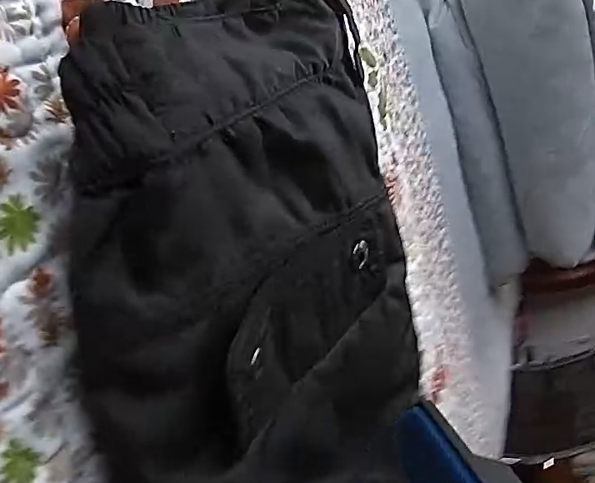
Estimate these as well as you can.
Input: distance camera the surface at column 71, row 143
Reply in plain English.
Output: The surface at column 71, row 143 sits about 0.134 meters away.
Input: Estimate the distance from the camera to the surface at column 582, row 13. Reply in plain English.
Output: I'd estimate 0.805 meters.
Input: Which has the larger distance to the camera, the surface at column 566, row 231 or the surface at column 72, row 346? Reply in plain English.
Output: Probably the surface at column 566, row 231.
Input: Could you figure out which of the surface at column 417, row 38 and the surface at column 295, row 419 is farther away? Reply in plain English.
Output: The surface at column 417, row 38 is further away.
